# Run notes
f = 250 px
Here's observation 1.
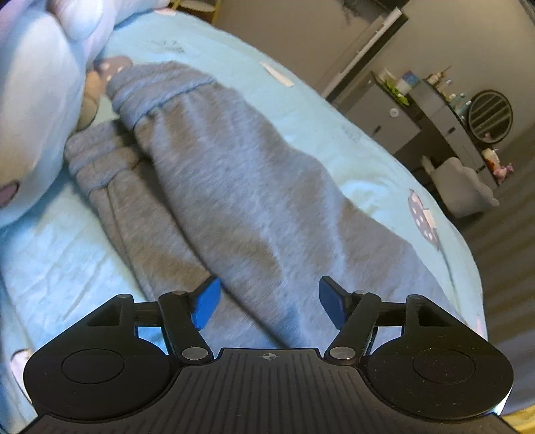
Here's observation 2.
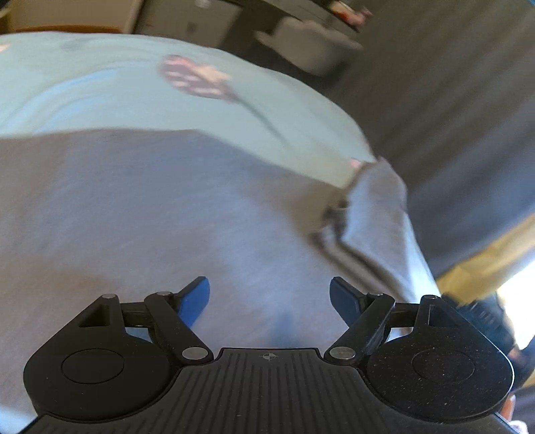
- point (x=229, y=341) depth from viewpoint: 17 centimetres
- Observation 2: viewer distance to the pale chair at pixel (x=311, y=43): 99 centimetres
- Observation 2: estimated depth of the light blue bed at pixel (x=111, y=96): 22 centimetres
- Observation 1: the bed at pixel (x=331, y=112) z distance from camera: 45 centimetres
